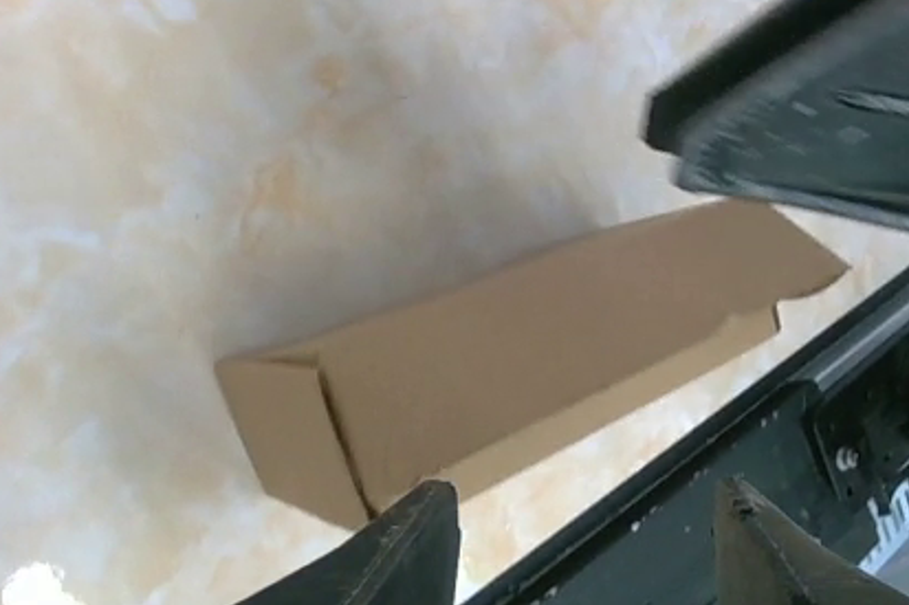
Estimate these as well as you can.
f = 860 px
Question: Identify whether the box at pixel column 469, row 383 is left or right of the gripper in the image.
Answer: left

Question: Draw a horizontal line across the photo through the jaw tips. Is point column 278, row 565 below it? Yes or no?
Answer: yes

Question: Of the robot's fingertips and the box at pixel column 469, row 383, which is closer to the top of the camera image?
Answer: the box at pixel column 469, row 383

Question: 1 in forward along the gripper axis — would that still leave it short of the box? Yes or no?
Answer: yes

